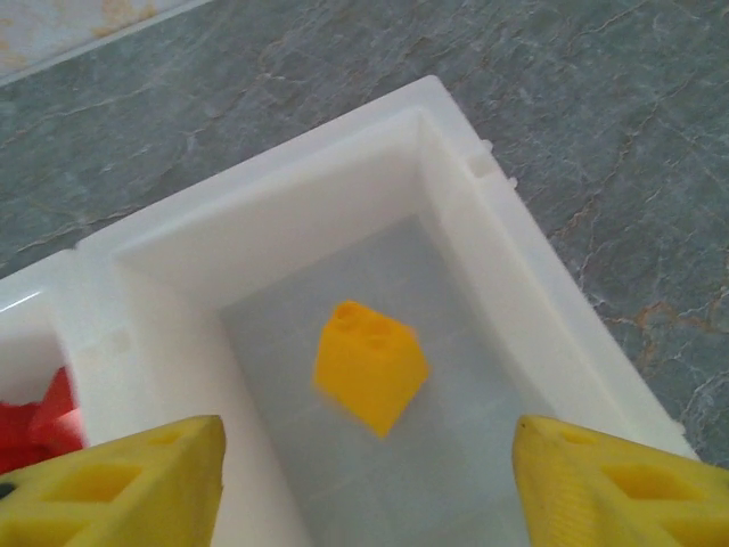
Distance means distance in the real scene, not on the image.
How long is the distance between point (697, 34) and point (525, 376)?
20.3 centimetres

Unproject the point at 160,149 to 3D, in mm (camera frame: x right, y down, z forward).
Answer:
(-110, -63, 232)

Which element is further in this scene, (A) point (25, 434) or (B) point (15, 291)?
(A) point (25, 434)

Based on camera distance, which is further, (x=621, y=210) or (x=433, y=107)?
(x=621, y=210)

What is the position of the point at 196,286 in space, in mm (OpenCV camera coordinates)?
(-62, 6, 160)

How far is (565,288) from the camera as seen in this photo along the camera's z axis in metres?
0.114

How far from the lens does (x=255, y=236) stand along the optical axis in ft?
0.491

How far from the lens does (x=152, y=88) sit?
245 mm

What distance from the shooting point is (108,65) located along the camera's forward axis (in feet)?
0.830

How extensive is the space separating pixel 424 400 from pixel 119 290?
120 millimetres

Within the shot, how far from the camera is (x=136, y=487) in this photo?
0.063 meters

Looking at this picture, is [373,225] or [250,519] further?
[373,225]

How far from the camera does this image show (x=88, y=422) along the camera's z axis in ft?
0.375

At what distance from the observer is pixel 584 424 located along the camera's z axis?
0.420 ft

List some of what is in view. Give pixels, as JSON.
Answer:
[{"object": "yellow brick", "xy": [370, 365]}]

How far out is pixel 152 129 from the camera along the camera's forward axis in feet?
0.776

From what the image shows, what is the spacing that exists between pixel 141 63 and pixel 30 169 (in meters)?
0.084

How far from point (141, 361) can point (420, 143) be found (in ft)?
0.342
